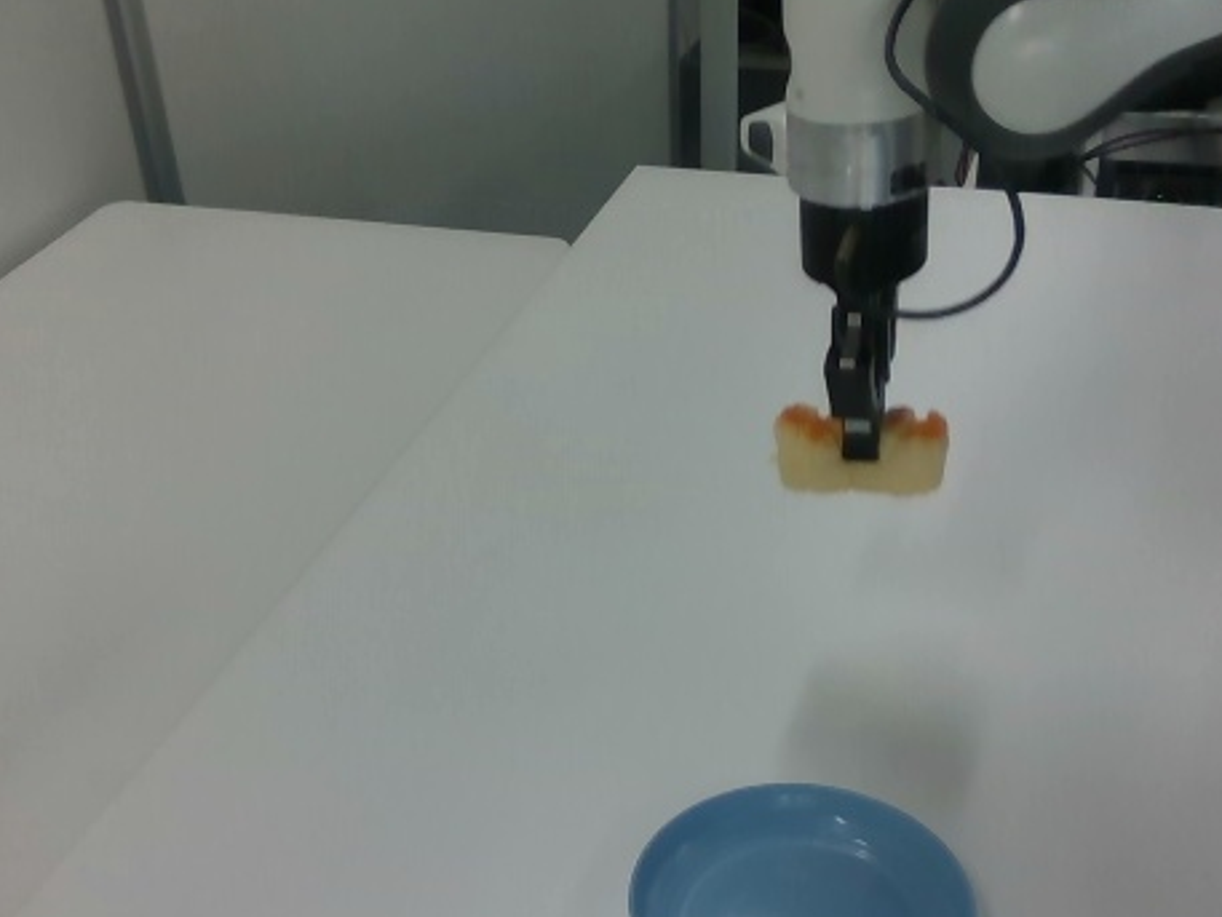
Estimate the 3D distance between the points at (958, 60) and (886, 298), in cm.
22.9
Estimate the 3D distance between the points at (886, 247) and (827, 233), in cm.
3.5
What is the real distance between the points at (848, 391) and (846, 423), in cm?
6.0
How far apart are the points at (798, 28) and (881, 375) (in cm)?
22.2
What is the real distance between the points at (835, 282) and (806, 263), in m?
0.03
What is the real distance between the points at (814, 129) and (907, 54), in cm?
6.3
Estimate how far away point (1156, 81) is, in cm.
78.6
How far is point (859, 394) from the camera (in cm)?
98.4
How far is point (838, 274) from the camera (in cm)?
96.1
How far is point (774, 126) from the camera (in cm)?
95.7
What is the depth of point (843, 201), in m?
0.93
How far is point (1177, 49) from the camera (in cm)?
77.4
